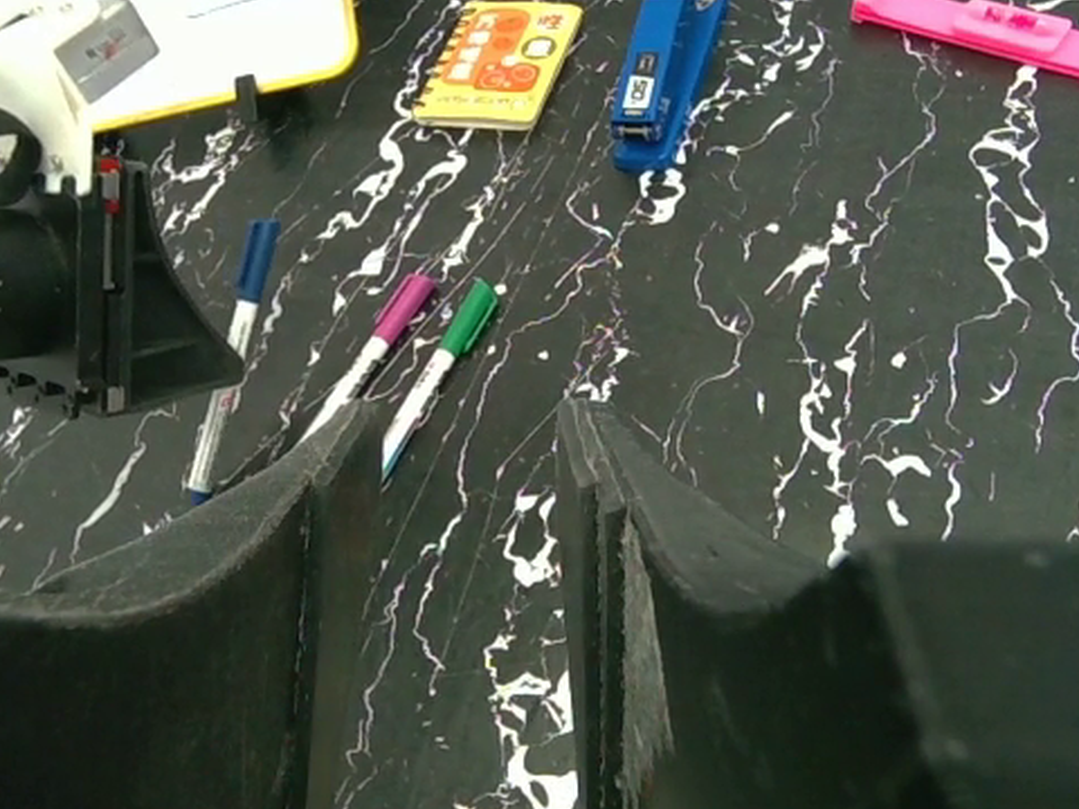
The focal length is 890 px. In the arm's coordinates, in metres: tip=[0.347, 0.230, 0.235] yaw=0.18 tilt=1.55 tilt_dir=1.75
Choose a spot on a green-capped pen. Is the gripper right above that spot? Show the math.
Green-capped pen: pixel (477, 306)
Going straight down, the gripper lands at: (667, 722)
Error right in the image: about -0.067 m
Error up in the image: about 0.193 m
Image right, in the arm's axes = (cos(yaw), sin(yaw)) = (cos(0.18), sin(0.18)) = (0.984, 0.179)
Image up, in the arm's axes = (-sin(yaw), cos(yaw)) = (-0.179, 0.984)
Move = error right * image right + error up * image up = -0.067 * (0.984, 0.179) + 0.193 * (-0.179, 0.984) = (-0.100, 0.178) m
Goal = tip + move = (0.347, 0.230) + (-0.100, 0.178) = (0.247, 0.408) m
Length of the move = sqrt((-0.100)^2 + 0.178^2) = 0.204 m
Lined up (within 0.02 m)? 0.204 >= 0.02, so no
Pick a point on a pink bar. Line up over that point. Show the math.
Pink bar: pixel (1041, 39)
Going straight down, the gripper lands at: (667, 722)
Error right in the image: about 0.224 m
Error up in the image: about 0.289 m
Image right, in the arm's axes = (cos(yaw), sin(yaw)) = (cos(0.18), sin(0.18)) = (0.984, 0.179)
Image up, in the arm's axes = (-sin(yaw), cos(yaw)) = (-0.179, 0.984)
Move = error right * image right + error up * image up = 0.224 * (0.984, 0.179) + 0.289 * (-0.179, 0.984) = (0.169, 0.324) m
Goal = tip + move = (0.347, 0.230) + (0.169, 0.324) = (0.516, 0.554) m
Length of the move = sqrt(0.169^2 + 0.324^2) = 0.365 m
Lined up to begin with (within 0.02 m)? 0.365 >= 0.02, so no
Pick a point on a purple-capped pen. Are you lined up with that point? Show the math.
Purple-capped pen: pixel (416, 286)
Going straight down, the gripper lands at: (667, 722)
Error right in the image: about -0.098 m
Error up in the image: about 0.213 m
Image right, in the arm's axes = (cos(yaw), sin(yaw)) = (cos(0.18), sin(0.18)) = (0.984, 0.179)
Image up, in the arm's axes = (-sin(yaw), cos(yaw)) = (-0.179, 0.984)
Move = error right * image right + error up * image up = -0.098 * (0.984, 0.179) + 0.213 * (-0.179, 0.984) = (-0.135, 0.192) m
Goal = tip + move = (0.347, 0.230) + (-0.135, 0.192) = (0.212, 0.422) m
Length of the move = sqrt((-0.135)^2 + 0.192^2) = 0.235 m
Lined up (within 0.02 m)? 0.235 >= 0.02, so no
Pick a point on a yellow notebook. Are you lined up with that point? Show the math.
Yellow notebook: pixel (497, 70)
Going straight down, the gripper lands at: (667, 722)
Error right in the image: about -0.052 m
Error up in the image: about 0.366 m
Image right, in the arm's axes = (cos(yaw), sin(yaw)) = (cos(0.18), sin(0.18)) = (0.984, 0.179)
Image up, in the arm's axes = (-sin(yaw), cos(yaw)) = (-0.179, 0.984)
Move = error right * image right + error up * image up = -0.052 * (0.984, 0.179) + 0.366 * (-0.179, 0.984) = (-0.117, 0.351) m
Goal = tip + move = (0.347, 0.230) + (-0.117, 0.351) = (0.230, 0.581) m
Length of the move = sqrt((-0.117)^2 + 0.351^2) = 0.370 m
Lined up (within 0.02 m)? 0.370 >= 0.02, so no
